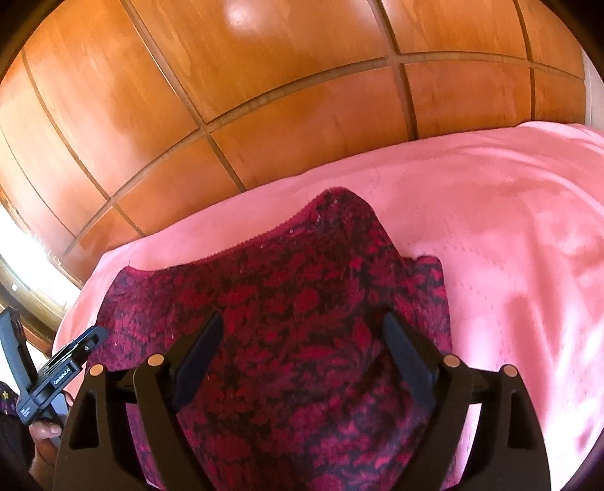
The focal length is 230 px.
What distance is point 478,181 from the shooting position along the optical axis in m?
0.24

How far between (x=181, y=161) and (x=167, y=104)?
130 millimetres

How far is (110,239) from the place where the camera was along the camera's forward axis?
23.19 inches

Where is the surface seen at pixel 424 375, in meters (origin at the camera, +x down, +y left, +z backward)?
(0.045, -0.048, -0.069)

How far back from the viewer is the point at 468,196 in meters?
0.23

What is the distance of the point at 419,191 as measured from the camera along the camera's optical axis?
0.906 feet

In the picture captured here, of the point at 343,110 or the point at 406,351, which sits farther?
the point at 343,110

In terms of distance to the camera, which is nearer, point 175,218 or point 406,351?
point 406,351

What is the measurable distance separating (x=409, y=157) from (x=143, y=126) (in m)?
0.51

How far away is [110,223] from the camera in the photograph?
53.8 centimetres

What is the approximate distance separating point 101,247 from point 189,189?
51.2cm

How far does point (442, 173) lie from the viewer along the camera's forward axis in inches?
11.02

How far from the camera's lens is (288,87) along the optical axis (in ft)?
1.02

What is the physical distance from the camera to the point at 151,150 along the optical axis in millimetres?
386

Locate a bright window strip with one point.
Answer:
(15,257)

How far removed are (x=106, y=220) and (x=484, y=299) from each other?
0.85 meters

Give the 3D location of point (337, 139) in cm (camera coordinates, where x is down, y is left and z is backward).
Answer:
(-21.1, -7.5, -38.0)

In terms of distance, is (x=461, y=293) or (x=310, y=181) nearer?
(x=461, y=293)
